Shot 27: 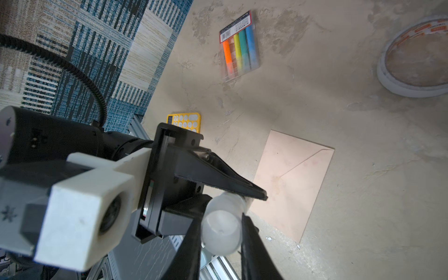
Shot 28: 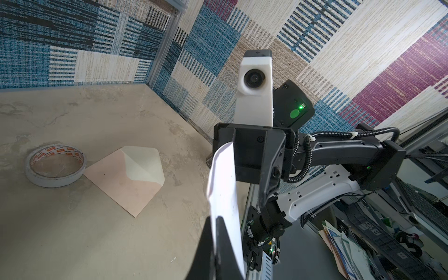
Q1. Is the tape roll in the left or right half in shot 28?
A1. Left

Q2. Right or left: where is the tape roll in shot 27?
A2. Right

